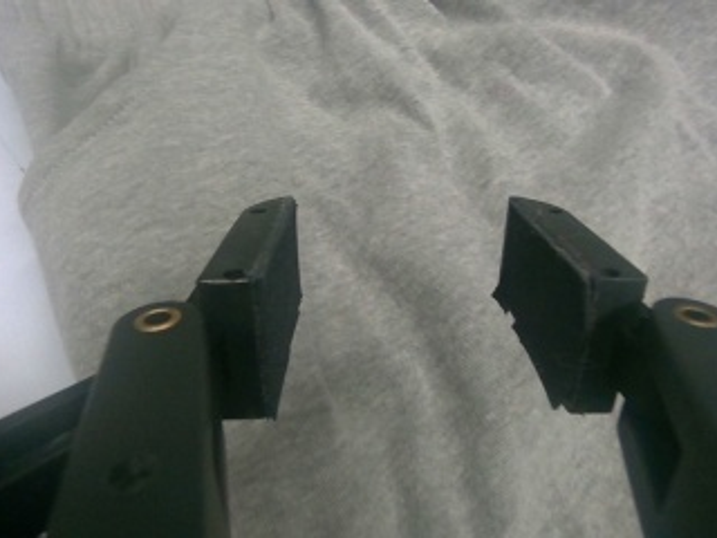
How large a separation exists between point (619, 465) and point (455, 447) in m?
0.055

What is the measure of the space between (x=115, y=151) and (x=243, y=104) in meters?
0.048

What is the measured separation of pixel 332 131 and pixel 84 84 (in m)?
0.093

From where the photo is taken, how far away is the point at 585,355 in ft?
0.266

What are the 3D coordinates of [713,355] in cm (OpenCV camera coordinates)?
(4.9, 1.2, 6.5)

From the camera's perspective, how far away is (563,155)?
20.3 centimetres

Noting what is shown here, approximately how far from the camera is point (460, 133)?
0.664ft

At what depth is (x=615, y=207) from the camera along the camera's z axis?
0.195 metres

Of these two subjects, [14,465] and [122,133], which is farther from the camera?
[122,133]

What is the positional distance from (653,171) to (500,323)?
0.352 ft

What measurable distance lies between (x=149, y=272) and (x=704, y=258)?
20.5cm

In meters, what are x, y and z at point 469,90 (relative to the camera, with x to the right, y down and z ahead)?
(0.049, -0.078, 0.212)

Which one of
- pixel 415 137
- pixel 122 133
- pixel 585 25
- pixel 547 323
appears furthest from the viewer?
pixel 585 25

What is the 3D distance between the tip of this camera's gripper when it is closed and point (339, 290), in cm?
6.4

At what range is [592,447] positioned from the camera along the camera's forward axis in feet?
0.508

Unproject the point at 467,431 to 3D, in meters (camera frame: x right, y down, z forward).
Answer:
(0.034, 0.051, 0.152)

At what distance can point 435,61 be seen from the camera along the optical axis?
8.54 inches

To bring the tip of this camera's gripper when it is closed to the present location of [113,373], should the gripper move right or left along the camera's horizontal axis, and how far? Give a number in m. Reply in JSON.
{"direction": "left", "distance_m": 0.042}

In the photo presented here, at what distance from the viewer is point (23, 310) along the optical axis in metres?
0.155

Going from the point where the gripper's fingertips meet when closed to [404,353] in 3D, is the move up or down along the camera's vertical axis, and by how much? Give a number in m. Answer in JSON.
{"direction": "down", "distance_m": 0.032}

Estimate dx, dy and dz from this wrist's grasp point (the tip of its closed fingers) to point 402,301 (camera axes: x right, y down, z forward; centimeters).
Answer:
(0.6, 1.6, 6.1)

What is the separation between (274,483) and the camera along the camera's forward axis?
0.133 metres

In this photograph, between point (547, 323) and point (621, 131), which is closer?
point (547, 323)

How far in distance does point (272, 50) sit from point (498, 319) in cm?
14.6

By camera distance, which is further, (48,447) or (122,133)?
(122,133)

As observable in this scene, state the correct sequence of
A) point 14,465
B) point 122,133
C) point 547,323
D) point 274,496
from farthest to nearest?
point 122,133 → point 274,496 → point 547,323 → point 14,465

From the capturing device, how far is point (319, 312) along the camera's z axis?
0.164 m
